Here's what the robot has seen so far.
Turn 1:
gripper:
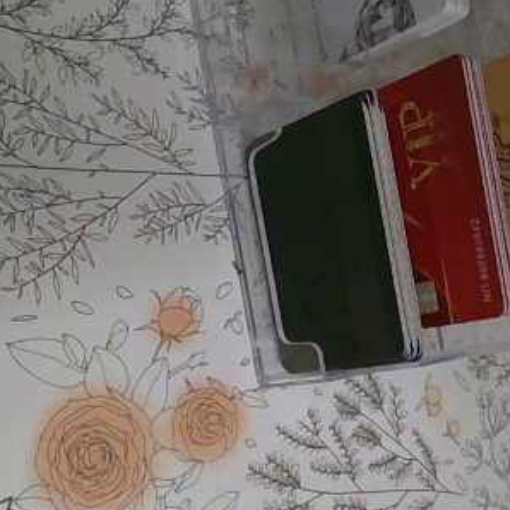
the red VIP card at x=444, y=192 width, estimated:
3.2 centimetres
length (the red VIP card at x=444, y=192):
8.5 centimetres
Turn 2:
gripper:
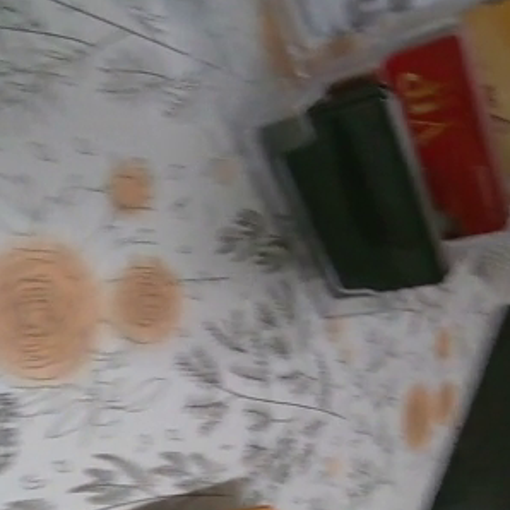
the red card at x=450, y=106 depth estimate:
24.9 centimetres
